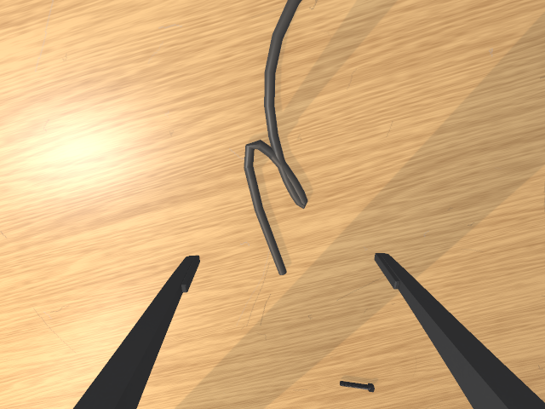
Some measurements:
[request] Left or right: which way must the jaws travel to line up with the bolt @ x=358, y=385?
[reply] Right
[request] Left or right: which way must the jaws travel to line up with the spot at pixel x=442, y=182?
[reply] Right
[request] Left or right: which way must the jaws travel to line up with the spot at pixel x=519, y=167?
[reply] Right
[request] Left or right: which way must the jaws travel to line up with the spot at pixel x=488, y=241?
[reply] Right
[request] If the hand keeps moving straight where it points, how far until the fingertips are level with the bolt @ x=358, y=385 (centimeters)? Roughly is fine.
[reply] 3 cm
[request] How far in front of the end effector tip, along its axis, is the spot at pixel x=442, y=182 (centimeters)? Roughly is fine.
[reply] 4 cm
